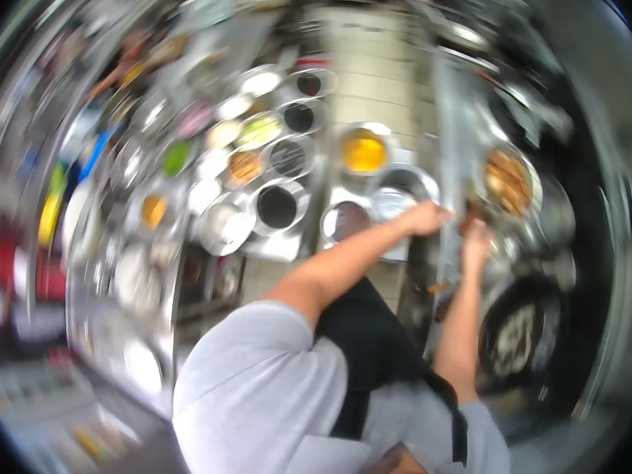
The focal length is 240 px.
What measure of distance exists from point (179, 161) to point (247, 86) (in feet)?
1.261

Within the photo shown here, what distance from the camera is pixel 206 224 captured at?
703 mm

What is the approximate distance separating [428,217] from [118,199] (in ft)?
3.683

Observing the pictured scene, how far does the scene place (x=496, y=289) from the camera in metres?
0.702

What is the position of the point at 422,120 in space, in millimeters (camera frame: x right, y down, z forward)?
(744, -803, 1435)

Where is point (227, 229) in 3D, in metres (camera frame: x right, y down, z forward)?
(-0.295, -0.024, 0.775)

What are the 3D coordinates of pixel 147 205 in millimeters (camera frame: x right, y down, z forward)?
(-624, -110, 732)

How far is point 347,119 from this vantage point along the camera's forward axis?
1555 mm

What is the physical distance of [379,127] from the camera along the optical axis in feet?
2.904

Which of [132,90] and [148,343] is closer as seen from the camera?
[148,343]

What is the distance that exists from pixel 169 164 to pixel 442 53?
142.5cm

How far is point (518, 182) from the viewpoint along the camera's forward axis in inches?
22.89

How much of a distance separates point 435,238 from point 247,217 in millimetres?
668

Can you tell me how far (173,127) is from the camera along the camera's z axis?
773 mm

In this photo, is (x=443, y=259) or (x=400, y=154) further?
(x=400, y=154)

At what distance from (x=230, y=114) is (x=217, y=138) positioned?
103mm

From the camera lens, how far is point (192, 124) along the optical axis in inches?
30.47

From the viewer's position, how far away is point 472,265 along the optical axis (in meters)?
0.475

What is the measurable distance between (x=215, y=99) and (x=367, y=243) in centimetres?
82.7

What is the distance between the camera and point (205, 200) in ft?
2.486
